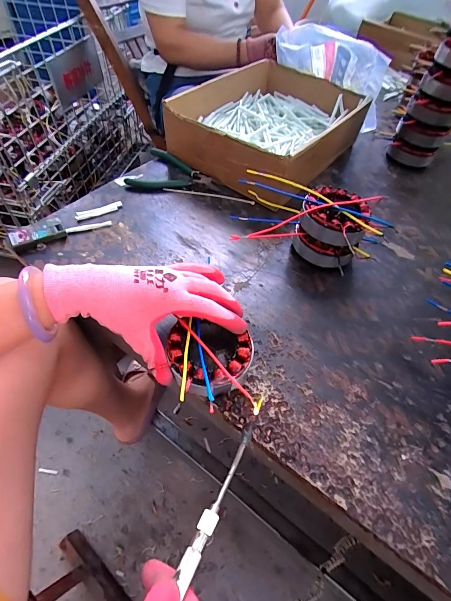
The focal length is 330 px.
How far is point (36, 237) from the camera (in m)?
0.438
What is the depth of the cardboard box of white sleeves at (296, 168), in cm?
61.3
